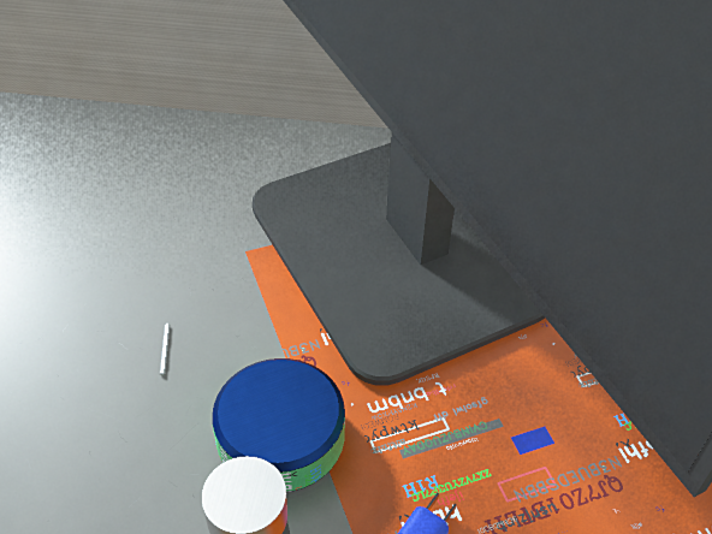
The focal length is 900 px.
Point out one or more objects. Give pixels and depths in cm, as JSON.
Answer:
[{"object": "can", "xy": [282, 419], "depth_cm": 57.1}, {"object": "monitor", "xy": [550, 177], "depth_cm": 46.9}, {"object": "charger", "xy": [423, 529], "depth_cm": 54.0}]

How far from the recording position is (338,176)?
2.487ft

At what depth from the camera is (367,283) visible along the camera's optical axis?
68.0 cm

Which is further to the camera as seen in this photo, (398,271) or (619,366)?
(398,271)

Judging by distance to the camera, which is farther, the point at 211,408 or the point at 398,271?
the point at 398,271

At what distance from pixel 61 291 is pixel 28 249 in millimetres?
55

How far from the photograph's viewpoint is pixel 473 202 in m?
0.557

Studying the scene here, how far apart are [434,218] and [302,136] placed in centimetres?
19.8

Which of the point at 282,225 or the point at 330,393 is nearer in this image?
the point at 330,393

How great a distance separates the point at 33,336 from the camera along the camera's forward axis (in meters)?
0.655

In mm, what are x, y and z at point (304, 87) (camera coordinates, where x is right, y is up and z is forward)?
(-66, 233, 1167)

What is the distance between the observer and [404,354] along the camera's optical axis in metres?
0.637

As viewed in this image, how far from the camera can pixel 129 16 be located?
44.04 inches

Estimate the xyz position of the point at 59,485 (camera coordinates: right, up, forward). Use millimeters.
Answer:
(-189, -139, 577)

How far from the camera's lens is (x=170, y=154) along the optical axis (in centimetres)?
78.8

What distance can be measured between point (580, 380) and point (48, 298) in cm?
39.5

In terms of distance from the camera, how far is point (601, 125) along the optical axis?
0.415 metres

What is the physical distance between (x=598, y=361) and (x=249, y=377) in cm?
22.7
